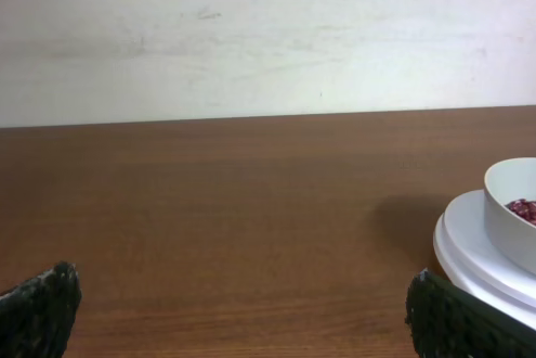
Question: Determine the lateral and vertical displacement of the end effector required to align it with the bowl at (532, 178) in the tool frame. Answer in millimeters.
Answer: 250 right, 75 down

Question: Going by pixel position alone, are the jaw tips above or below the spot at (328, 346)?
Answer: above

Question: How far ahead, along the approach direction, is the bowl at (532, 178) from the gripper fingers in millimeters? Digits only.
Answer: 201

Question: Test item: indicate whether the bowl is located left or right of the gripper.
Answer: right

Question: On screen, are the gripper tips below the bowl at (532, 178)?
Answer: yes

